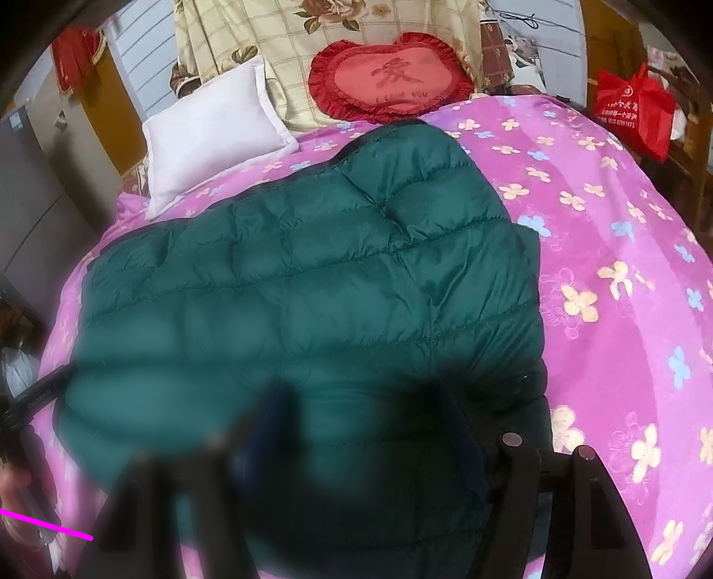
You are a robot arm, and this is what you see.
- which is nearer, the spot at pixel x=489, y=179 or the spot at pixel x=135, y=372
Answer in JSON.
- {"result": "spot at pixel x=135, y=372"}
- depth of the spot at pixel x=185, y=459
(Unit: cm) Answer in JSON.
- {"result_cm": 6.4}
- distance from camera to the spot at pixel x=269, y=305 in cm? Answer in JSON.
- {"result_cm": 12.4}
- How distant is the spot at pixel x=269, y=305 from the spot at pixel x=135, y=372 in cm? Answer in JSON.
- {"result_cm": 9.7}
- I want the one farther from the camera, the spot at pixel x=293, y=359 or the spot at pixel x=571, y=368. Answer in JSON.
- {"result": "spot at pixel x=571, y=368"}
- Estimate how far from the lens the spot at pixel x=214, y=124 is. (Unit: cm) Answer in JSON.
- {"result_cm": 48.2}
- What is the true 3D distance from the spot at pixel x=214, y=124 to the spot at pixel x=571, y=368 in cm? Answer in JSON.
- {"result_cm": 78.6}
